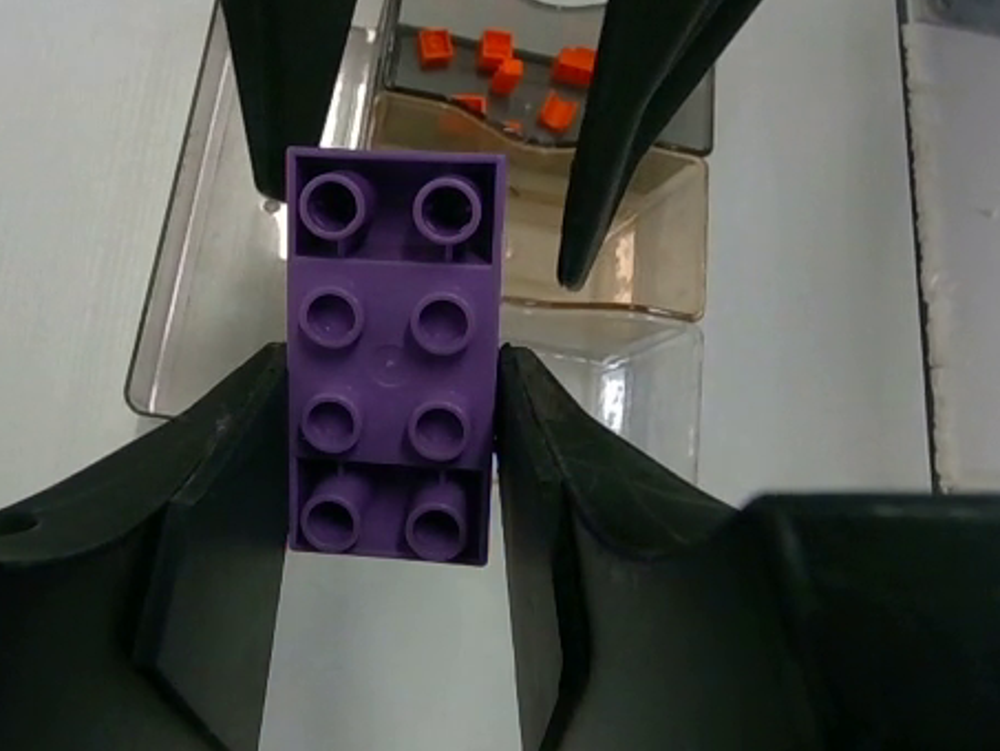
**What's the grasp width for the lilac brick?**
3.1 centimetres

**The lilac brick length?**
6.1 centimetres

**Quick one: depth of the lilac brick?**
13.0 centimetres

